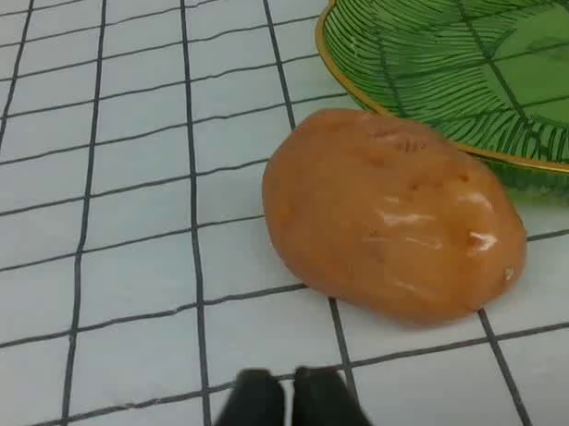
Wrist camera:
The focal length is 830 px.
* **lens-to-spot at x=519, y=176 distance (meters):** 0.288
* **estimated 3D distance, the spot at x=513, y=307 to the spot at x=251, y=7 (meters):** 0.259
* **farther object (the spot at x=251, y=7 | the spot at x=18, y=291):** spot at x=251, y=7
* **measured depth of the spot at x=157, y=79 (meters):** 0.428
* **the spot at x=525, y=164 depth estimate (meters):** 0.278
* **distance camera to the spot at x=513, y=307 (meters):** 0.280
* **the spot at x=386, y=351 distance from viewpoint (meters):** 0.274
